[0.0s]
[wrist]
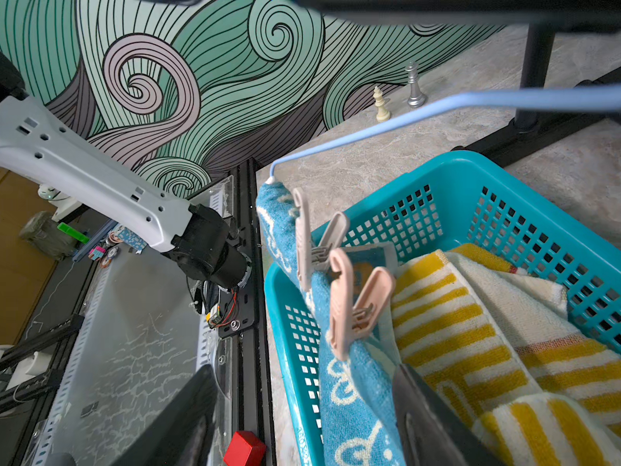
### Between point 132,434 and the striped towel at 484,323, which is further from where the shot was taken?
Point 132,434

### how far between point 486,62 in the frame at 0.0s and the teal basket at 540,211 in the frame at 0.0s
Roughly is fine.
~41 cm

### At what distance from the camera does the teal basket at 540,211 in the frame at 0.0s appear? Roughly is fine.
~22 cm

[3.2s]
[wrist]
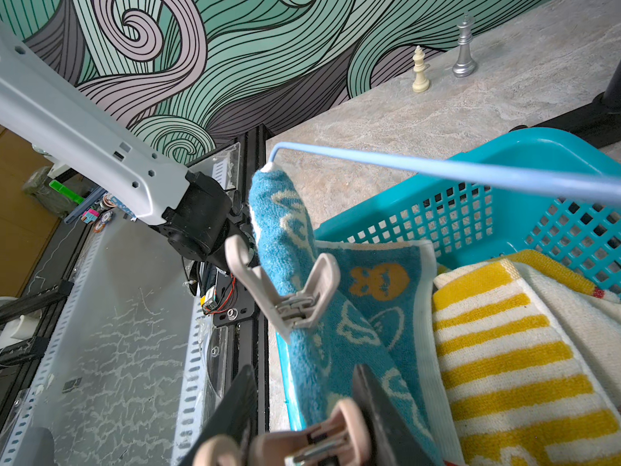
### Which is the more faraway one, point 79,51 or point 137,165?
Point 79,51

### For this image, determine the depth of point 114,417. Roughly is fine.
~36 cm

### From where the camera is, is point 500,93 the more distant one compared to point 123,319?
No

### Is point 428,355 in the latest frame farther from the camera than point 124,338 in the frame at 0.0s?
No

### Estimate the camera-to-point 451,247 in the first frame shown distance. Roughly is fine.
~34 cm

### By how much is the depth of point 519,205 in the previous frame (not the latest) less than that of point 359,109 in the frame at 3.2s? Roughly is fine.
25 cm

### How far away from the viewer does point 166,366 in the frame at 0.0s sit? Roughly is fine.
~44 cm

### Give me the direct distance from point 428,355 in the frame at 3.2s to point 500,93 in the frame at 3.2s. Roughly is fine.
~39 cm

